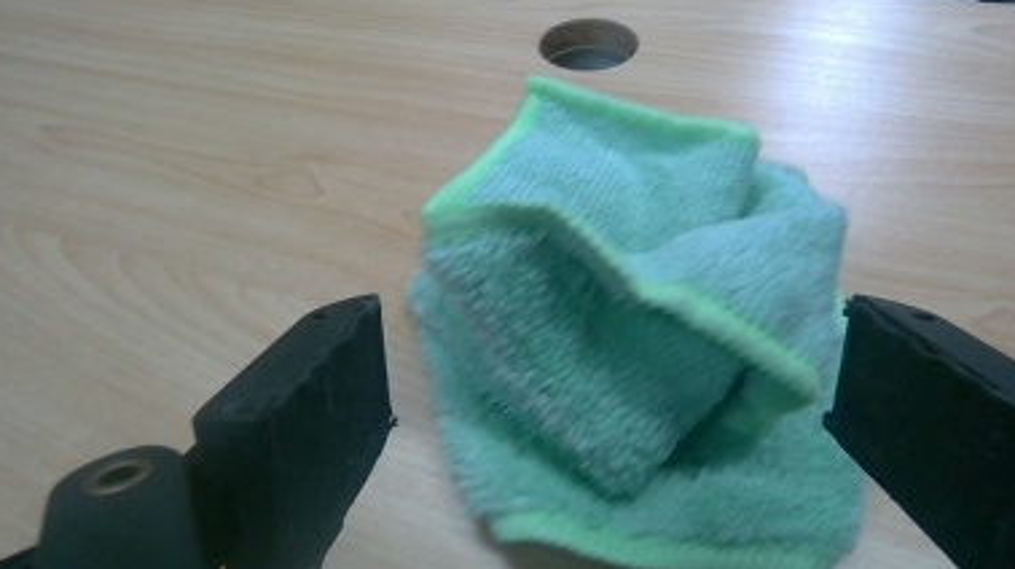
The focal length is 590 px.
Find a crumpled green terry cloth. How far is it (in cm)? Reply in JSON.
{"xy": [637, 334], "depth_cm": 13.2}
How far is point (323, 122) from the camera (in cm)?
26.1
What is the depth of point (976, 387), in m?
0.069
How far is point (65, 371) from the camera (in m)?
0.186
